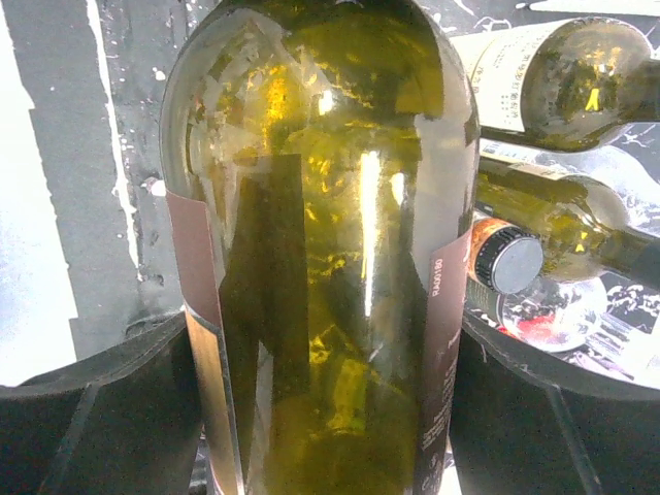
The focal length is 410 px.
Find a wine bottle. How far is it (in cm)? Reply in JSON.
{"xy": [575, 216], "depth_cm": 24.9}
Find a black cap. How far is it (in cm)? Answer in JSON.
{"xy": [509, 258], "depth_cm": 16.4}
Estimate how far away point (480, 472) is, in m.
0.102
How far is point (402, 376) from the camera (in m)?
0.083
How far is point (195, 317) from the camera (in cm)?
8.6
